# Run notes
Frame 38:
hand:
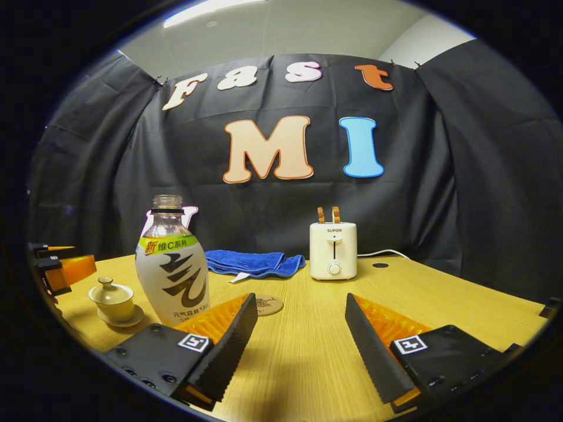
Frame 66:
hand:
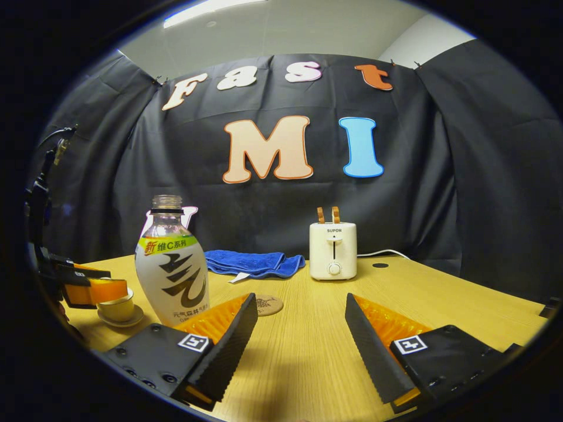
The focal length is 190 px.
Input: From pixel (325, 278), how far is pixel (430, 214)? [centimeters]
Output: 56.6
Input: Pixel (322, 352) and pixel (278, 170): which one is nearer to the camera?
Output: pixel (322, 352)
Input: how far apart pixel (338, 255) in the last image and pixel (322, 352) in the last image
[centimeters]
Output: 29.7
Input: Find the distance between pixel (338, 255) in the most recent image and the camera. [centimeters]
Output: 44.2
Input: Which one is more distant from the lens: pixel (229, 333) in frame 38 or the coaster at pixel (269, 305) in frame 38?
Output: coaster at pixel (269, 305) in frame 38
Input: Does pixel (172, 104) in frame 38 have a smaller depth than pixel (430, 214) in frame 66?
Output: No
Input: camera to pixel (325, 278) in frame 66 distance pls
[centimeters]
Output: 45.6
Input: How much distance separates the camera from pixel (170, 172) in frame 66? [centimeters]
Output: 80.2
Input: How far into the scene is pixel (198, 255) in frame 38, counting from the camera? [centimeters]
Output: 15.5
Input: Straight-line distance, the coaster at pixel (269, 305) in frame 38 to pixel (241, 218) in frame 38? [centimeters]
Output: 49.3
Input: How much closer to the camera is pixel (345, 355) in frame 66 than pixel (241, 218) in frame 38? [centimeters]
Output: 61.4
